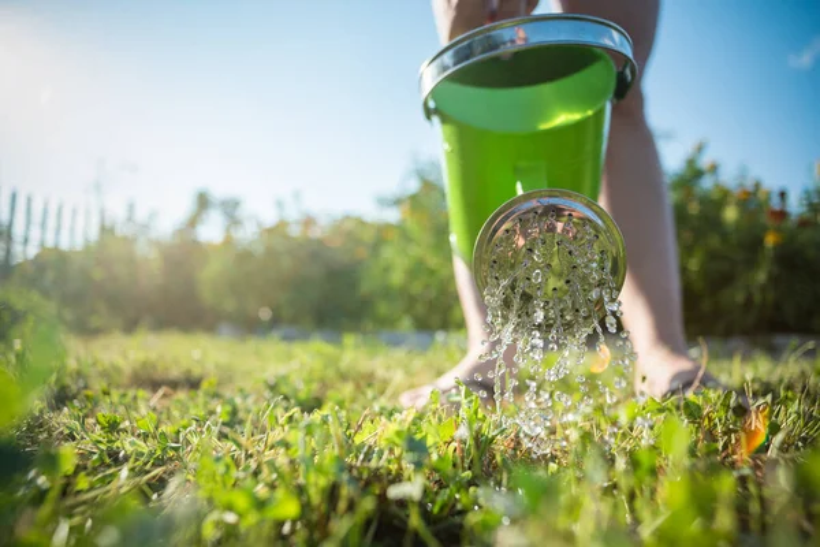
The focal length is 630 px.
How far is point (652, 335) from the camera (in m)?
0.773
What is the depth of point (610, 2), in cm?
77.8
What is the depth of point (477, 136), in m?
0.710
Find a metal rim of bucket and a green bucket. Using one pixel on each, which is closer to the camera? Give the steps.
Metal rim of bucket: at (535, 38), depth ~ 57.1 cm
Green bucket: at (525, 115), depth ~ 70.9 cm
Depths: 57.1 < 70.9
Closer to the camera: metal rim of bucket
